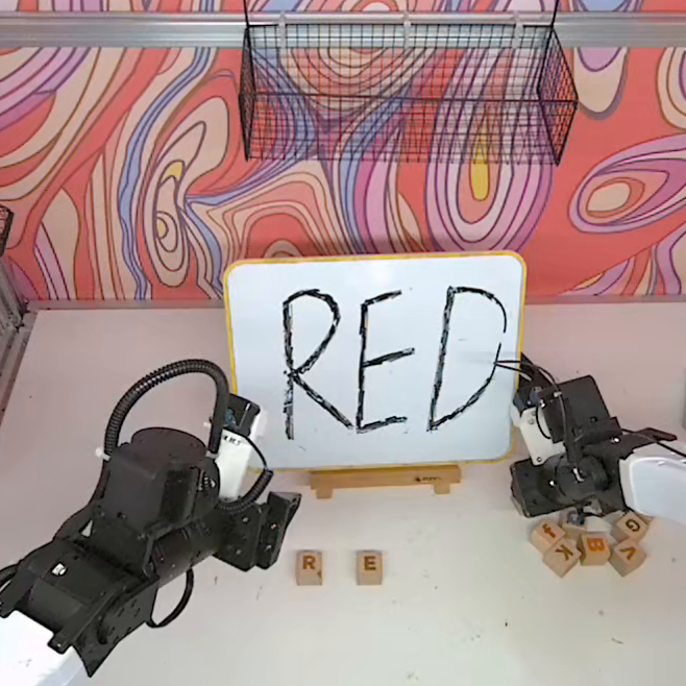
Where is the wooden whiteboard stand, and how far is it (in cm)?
(323, 482), 96.7 cm
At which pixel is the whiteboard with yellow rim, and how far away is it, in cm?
(347, 360), 91.4 cm
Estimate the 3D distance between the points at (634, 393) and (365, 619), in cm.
51.3
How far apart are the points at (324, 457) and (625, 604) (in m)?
0.41
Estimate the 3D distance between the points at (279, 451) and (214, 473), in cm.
23.3
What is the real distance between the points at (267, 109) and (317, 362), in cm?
36.2
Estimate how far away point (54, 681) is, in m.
0.48
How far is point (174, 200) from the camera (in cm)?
112.5
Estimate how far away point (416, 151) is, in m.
1.07
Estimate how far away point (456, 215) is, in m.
1.15
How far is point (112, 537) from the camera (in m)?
0.55
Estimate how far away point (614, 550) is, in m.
0.93
